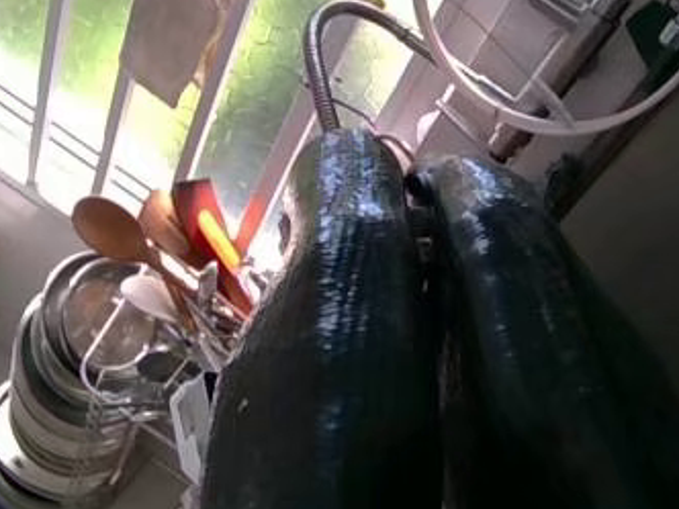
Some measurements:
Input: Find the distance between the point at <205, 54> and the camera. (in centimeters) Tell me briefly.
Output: Its depth is about 83.0 centimetres.
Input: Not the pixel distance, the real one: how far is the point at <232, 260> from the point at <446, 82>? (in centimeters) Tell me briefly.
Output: My estimate is 31.3 centimetres.
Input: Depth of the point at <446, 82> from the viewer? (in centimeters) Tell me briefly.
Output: Roughly 79.1 centimetres.
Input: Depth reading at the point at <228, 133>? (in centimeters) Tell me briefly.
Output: Close to 91.5 centimetres.
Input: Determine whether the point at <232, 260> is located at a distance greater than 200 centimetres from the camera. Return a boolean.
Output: False
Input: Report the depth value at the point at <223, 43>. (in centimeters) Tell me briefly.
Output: The camera is 81.4 centimetres from the point at <223, 43>.
